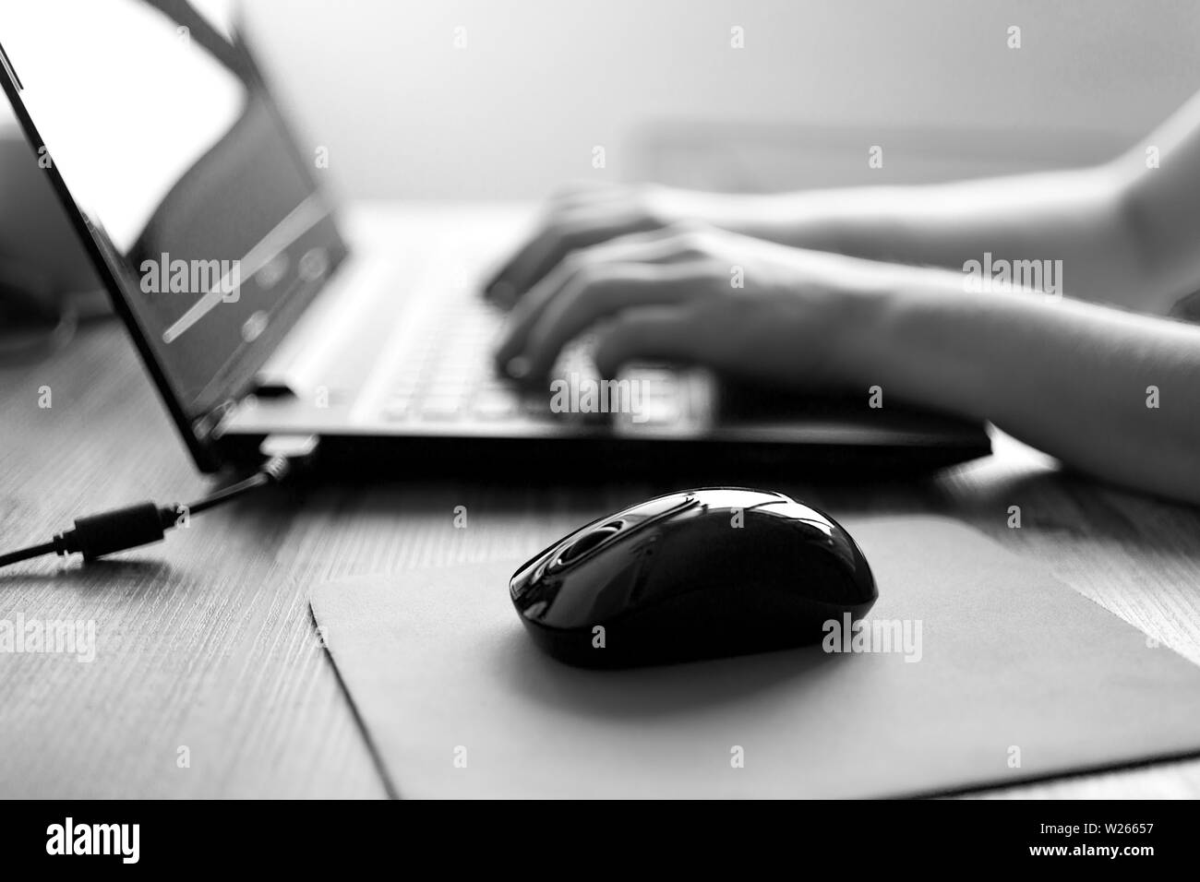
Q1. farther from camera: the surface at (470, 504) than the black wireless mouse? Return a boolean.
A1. True

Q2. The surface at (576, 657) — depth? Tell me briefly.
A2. I'd estimate 441 millimeters.

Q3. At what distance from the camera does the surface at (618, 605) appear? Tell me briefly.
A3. Close to 433 millimeters.

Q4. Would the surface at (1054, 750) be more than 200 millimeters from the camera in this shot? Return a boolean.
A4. True

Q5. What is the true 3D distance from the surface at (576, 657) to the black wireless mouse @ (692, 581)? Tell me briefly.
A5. 38 millimeters

